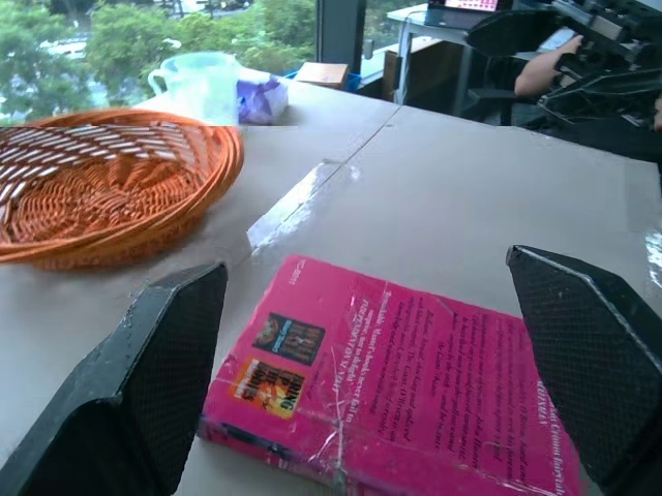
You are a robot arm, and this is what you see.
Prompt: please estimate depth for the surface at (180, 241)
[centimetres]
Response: That's 36.9 centimetres.

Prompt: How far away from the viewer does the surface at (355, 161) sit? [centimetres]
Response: Maybe 50.9 centimetres.

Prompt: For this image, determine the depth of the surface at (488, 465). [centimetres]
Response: 20.9 centimetres.

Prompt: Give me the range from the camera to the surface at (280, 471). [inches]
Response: Looks like 8.7 inches.

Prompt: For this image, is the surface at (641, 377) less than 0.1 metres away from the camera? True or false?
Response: True

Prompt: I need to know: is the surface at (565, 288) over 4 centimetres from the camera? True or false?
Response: True

